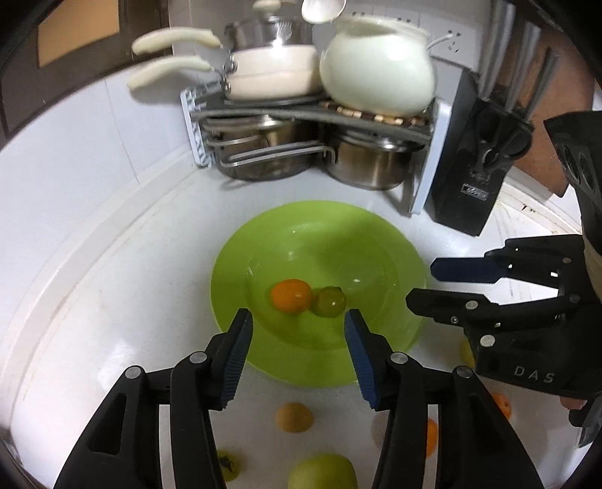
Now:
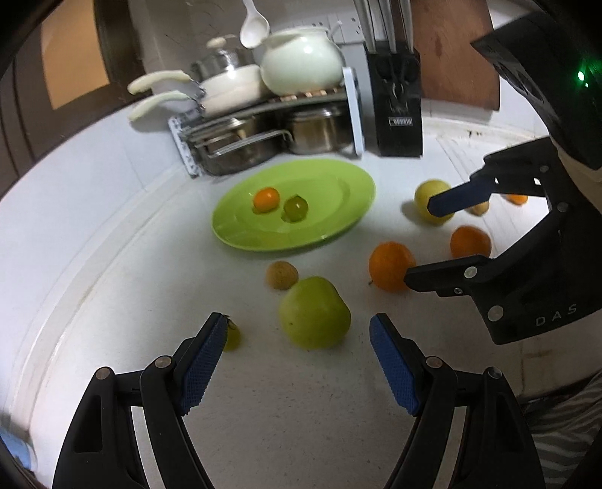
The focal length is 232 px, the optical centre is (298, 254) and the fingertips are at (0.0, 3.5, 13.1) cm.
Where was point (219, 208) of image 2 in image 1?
[229, 247]
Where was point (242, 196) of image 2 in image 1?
[260, 237]
